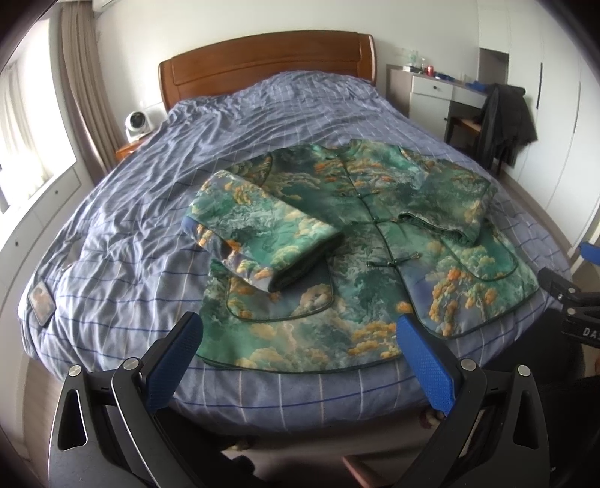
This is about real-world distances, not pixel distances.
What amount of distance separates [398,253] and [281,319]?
7.47 inches

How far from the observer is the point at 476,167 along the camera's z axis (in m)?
0.55

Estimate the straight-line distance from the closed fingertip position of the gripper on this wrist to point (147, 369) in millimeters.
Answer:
87

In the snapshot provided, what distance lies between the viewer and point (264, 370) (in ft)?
0.75

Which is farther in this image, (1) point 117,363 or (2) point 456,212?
(2) point 456,212

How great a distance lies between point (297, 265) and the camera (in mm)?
297

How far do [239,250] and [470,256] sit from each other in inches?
13.70

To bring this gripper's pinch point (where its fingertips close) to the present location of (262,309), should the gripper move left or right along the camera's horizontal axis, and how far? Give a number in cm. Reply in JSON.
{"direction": "left", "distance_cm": 4.3}

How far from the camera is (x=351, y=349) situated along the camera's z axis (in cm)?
24.3

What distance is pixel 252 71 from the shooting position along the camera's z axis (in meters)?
1.38

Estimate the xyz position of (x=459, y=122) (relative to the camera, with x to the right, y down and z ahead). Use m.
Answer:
(1.486, -1.165, 1.513)

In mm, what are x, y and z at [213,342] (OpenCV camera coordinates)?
(-99, 108, 242)

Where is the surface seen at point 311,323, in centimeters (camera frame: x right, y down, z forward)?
(1.5, 8.6, 26.0)

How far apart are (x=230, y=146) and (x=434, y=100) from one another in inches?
64.96

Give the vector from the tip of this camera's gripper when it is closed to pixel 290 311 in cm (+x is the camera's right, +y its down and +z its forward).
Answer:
(-0.9, 3.8, 13.9)

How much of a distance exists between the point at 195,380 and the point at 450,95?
219.1 centimetres

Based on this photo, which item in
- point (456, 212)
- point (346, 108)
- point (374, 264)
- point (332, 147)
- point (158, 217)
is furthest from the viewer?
point (346, 108)

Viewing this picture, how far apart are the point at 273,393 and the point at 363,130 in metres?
0.90

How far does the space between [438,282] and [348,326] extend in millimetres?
135

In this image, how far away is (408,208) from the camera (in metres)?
0.38

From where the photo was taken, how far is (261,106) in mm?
1247

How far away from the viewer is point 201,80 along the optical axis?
137.4 cm

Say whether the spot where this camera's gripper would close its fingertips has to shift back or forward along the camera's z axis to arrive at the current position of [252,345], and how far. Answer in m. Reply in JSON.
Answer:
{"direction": "forward", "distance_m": 0.114}

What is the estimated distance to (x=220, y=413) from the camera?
228mm

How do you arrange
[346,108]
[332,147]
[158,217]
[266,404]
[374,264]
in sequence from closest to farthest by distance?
1. [266,404]
2. [374,264]
3. [158,217]
4. [332,147]
5. [346,108]

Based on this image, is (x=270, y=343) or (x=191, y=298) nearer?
(x=270, y=343)

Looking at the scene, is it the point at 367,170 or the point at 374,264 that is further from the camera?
the point at 367,170
